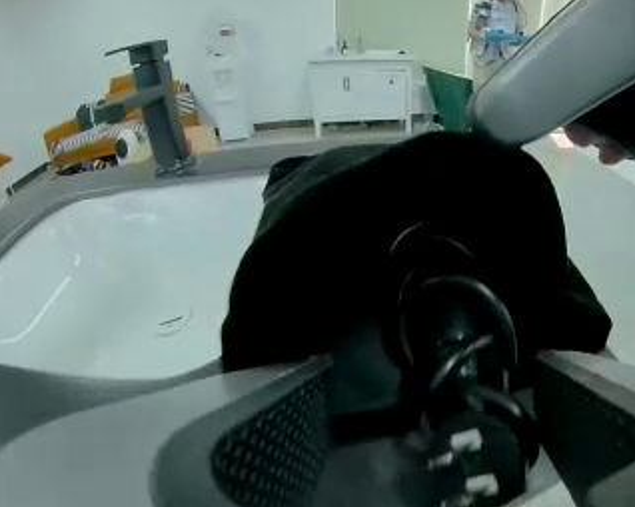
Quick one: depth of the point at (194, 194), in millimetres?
410 millimetres

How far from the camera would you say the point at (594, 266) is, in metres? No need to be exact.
0.82 metres

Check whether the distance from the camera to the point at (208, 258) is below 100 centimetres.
Yes

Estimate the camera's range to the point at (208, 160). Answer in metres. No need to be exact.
0.48 metres

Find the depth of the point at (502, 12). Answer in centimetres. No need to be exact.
169 centimetres

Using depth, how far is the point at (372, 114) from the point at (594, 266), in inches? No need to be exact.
100 inches

